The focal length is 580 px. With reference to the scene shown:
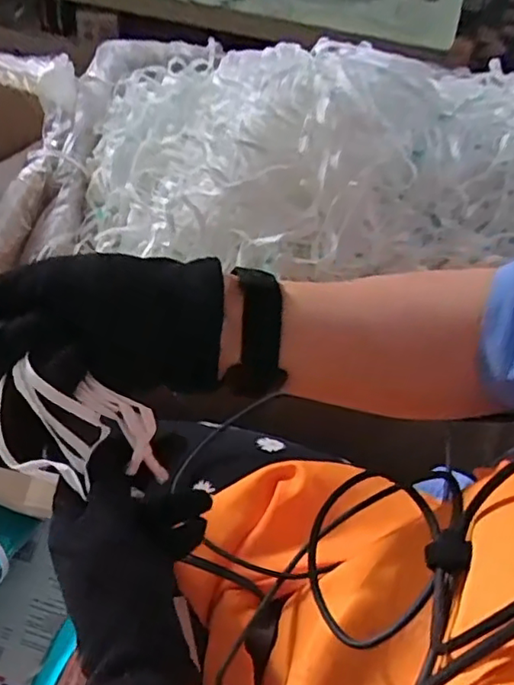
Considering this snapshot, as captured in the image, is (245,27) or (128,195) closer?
(128,195)

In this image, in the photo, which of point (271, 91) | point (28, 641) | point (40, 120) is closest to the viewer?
point (28, 641)

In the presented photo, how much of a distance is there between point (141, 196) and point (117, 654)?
508mm

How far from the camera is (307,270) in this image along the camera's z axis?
23.76 inches

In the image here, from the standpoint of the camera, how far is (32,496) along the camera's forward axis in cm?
41.2

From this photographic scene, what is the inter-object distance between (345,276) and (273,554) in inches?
10.70

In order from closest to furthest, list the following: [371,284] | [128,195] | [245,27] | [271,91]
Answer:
1. [371,284]
2. [271,91]
3. [128,195]
4. [245,27]

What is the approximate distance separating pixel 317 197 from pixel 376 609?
36.5 cm

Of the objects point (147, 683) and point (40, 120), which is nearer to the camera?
point (147, 683)

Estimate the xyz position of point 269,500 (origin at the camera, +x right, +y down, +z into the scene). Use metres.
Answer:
(0.009, 0.136, 0.484)

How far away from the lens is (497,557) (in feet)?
0.905

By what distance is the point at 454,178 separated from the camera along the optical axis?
24.39 inches

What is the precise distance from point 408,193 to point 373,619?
0.391 meters

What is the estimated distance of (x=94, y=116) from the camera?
720mm

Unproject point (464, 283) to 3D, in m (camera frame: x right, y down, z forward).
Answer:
(0.117, -0.027, 0.392)

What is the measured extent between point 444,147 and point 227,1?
66.2 cm

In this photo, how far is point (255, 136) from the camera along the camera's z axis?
1.928 feet

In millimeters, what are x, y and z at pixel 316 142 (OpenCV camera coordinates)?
(41, -160, 571)

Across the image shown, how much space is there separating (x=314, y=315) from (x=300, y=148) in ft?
0.894

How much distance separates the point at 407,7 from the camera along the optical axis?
46.86 inches

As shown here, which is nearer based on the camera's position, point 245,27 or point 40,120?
point 40,120

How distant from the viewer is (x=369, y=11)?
45.48 inches

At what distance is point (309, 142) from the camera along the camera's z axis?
0.573 meters
